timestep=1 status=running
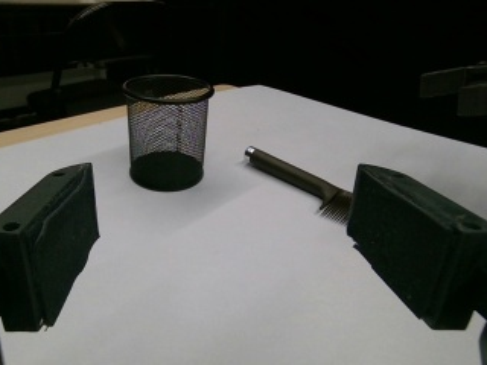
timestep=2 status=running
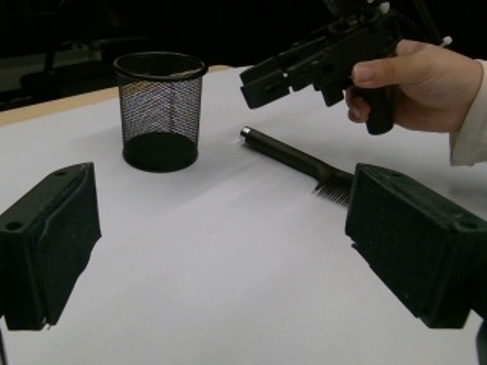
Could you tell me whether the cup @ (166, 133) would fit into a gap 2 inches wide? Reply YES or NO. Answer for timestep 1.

NO

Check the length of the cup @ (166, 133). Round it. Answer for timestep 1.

5 inches

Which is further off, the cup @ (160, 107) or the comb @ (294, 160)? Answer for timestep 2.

the comb

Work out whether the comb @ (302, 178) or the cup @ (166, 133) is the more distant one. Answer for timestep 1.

the comb

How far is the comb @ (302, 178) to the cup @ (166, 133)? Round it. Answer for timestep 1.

6 inches

